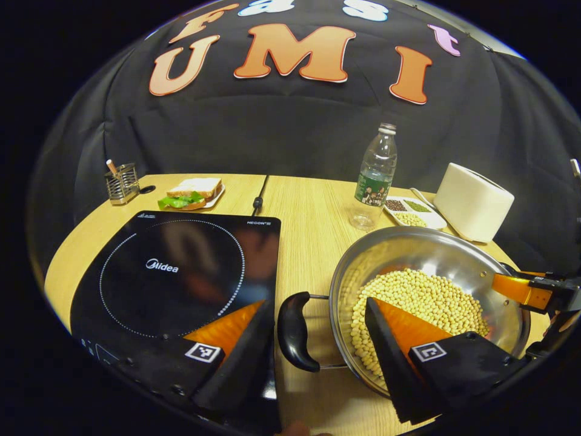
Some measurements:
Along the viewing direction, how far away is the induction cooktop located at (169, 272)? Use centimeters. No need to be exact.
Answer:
17 centimeters
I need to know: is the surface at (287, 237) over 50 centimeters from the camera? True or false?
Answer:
false
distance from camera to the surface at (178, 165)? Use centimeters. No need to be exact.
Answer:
64 centimeters
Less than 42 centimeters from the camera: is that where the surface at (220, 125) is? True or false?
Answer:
false
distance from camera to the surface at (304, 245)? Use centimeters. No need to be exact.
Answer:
29 centimeters
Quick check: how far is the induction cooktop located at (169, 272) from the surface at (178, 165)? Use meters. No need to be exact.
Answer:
0.64 meters
